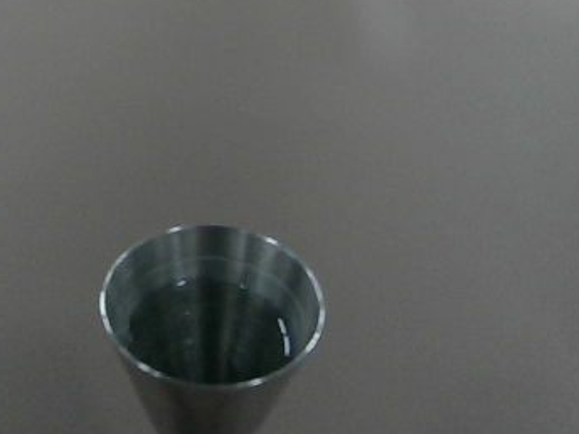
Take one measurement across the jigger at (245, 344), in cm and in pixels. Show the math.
Actual span ≈ 4.2 cm
Endpoints: (137, 391), (324, 311)
Span in pixels = √((324 - 137)² + (391 - 311)²) = 203 px
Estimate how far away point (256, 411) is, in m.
0.163
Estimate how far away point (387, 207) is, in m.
0.384
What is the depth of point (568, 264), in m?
0.358
